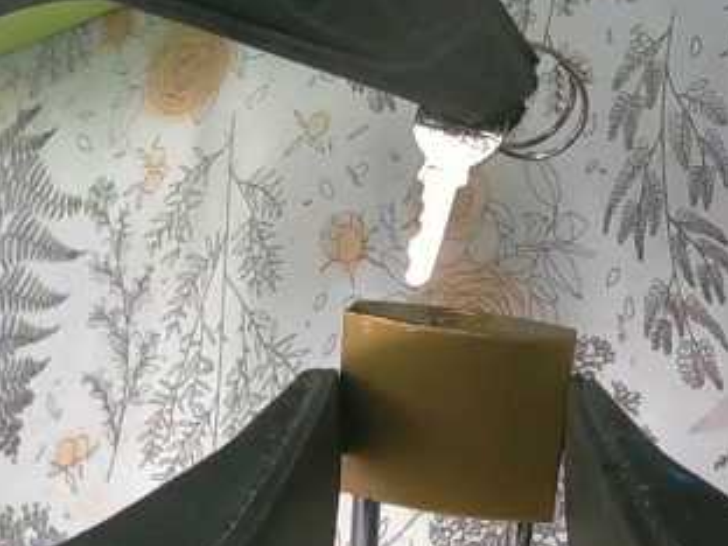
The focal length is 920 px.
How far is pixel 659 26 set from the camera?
26.0cm

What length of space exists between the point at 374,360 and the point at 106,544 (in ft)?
0.220

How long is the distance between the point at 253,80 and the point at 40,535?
18.1cm

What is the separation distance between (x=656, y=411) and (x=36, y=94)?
0.314 m

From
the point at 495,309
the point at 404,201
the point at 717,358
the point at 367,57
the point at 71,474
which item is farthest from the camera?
the point at 71,474

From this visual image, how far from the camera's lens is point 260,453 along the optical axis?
10.8cm

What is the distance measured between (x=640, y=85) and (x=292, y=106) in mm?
128

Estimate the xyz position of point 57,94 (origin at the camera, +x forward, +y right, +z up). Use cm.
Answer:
(41.3, -13.2, 7.7)

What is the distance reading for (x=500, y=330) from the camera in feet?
0.462

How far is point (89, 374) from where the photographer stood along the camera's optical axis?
0.349 meters

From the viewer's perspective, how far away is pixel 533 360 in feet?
0.450

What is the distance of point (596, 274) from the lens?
0.249m

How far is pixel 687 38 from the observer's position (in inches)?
10.00

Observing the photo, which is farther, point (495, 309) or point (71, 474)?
point (71, 474)

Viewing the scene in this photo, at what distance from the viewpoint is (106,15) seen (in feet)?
1.347

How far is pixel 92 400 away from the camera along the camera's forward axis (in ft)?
1.129

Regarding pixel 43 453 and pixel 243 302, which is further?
pixel 43 453

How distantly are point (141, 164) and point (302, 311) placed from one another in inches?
4.28

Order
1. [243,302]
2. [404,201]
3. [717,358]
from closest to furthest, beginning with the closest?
[717,358] < [404,201] < [243,302]

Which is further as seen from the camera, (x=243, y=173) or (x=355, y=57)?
(x=243, y=173)

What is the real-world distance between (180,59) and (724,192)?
0.745 feet

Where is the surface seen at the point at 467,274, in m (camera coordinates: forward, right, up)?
(0.272, 0.031, 0.000)

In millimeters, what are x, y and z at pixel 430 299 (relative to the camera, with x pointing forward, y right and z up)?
(276, 21, -8)
